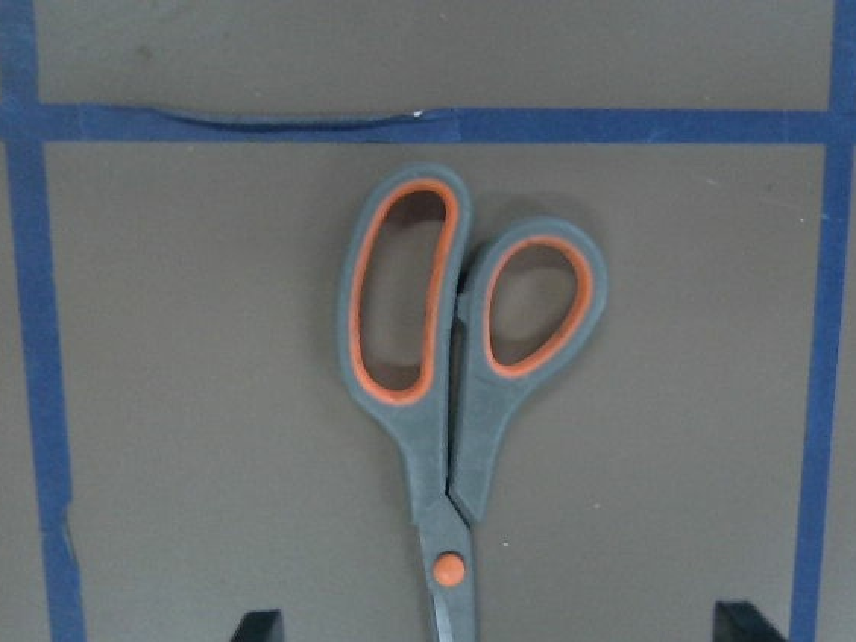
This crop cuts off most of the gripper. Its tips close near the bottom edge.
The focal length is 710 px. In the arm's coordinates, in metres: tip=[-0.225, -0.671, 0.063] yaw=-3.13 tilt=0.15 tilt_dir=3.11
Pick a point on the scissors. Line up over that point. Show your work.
Scissors: pixel (454, 410)
Where the gripper would land: (454, 536)
Error right in the image ≈ 0.000 m
Error up in the image ≈ 0.039 m
Image right, in the arm's axes = (cos(yaw), sin(yaw)) = (cos(-3.13), sin(-3.13)) = (-1.000, -0.012)
Image up, in the arm's axes = (-sin(yaw), cos(yaw)) = (0.012, -1.000)
Move = error right × image right + error up × image up = 0.000 × (-1.000, -0.012) + 0.039 × (0.012, -1.000) = (0.000, -0.039) m
Goal = tip + move = (-0.225, -0.671) + (0.000, -0.039) = (-0.225, -0.710) m
Length of the move = √(0.000² + (-0.039)²) = 0.039 m
Already lined up (within 0.02 m)? 0.039 ≥ 0.02, so no
